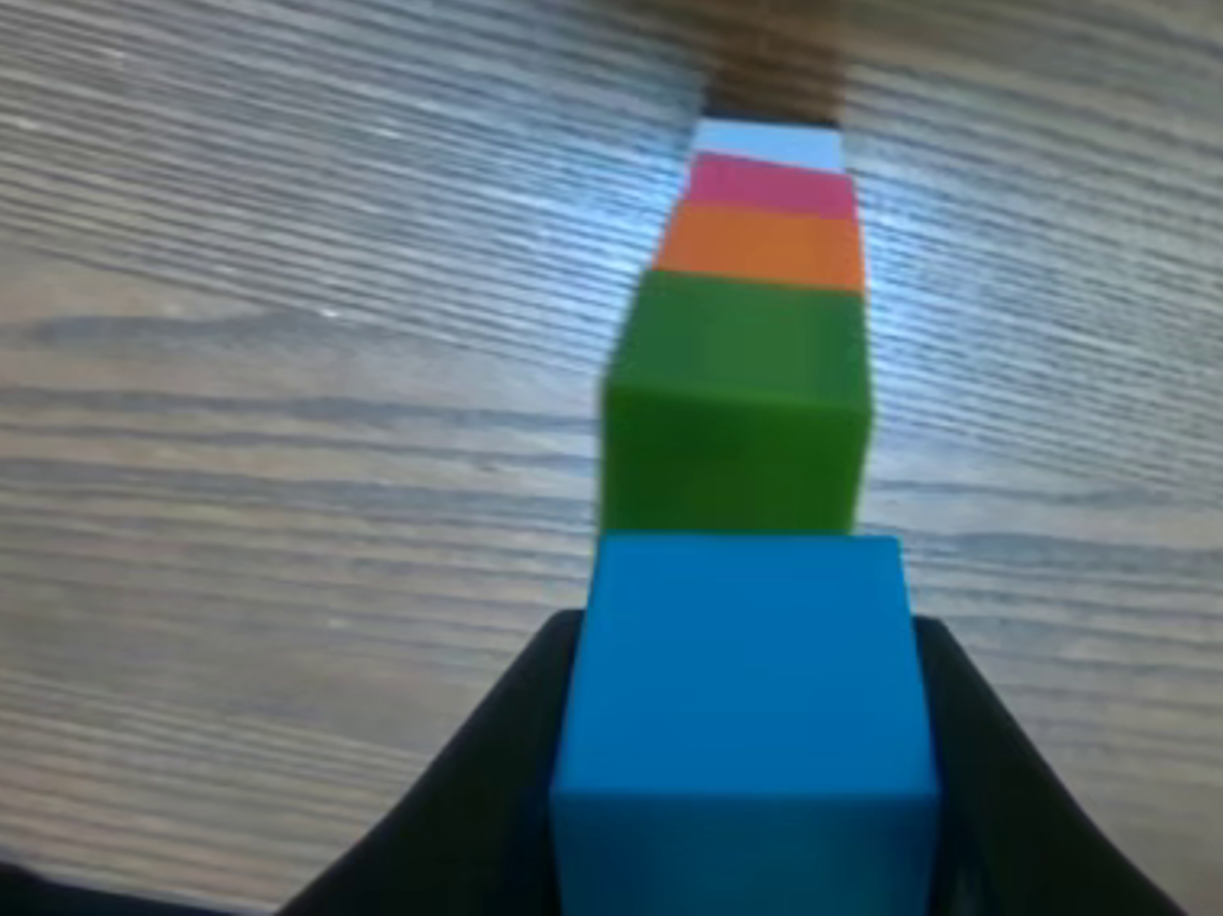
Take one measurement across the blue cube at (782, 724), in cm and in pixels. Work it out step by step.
Real size ≈ 2.5 cm
Edges: (566, 724), (927, 724)
Size in pixels = 927 - 566 = 361 px
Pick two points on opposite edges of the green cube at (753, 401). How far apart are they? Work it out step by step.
Real size ≈ 2.5 cm
Edges: (605, 401), (869, 401)
Size in pixels = 869 - 605 = 264 px
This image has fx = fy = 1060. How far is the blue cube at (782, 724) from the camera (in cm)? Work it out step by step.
Distance from the camera = focal length · real size / size in pixels = 1060 · 2.5 / 361 = 7.3 cm
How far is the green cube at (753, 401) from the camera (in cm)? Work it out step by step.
Distance from the camera = focal length · real size / size in pixels = 1060 · 2.5 / 264 = 10.0 cm
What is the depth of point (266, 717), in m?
0.266
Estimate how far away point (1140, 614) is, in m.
0.236
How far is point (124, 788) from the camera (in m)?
0.281
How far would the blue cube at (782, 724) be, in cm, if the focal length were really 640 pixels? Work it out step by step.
Distance from the camera = focal length · real size / size in pixels = 640 · 2.5 / 361 = 4.4 cm
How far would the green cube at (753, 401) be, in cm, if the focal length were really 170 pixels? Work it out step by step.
Distance from the camera = focal length · real size / size in pixels = 170 · 2.5 / 264 = 1.6 cm
